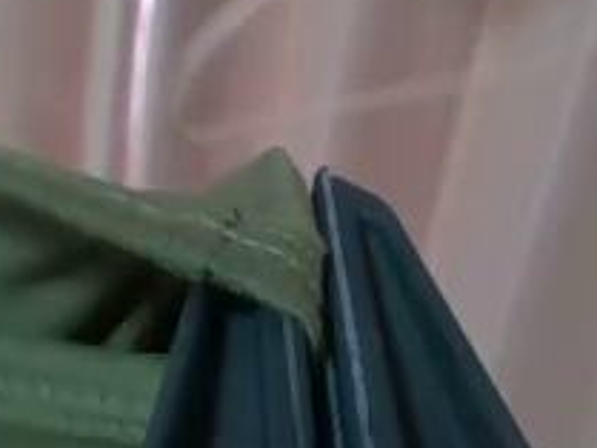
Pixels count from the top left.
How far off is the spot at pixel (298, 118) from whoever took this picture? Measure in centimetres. Close to 80.0 centimetres.
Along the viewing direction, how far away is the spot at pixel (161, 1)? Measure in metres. That's 0.787 metres.
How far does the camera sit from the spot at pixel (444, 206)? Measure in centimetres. 78.5 centimetres, roughly.
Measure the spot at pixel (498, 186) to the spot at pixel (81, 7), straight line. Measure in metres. Estimated: 0.395 metres.
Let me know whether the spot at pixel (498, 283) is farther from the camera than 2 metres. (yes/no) No
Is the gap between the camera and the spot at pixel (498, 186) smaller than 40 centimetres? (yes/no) No
